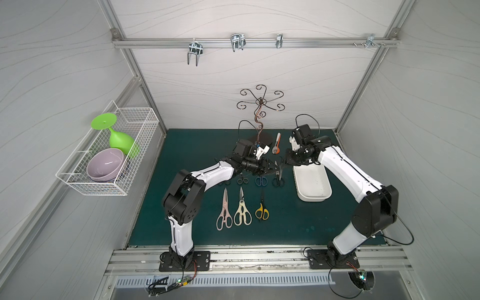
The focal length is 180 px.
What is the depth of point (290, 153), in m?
0.769
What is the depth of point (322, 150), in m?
0.575
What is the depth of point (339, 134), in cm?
127.7
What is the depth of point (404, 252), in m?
0.780
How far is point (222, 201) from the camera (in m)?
0.913
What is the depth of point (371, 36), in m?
0.773
